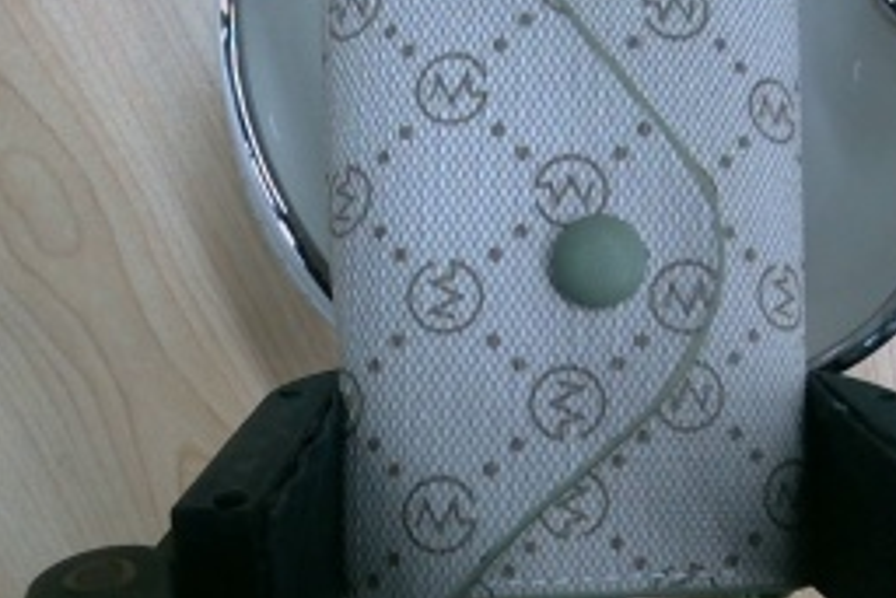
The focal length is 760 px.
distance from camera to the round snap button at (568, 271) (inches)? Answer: It's 3.1 in away.
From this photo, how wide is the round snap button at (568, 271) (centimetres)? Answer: Around 1.0 cm across.
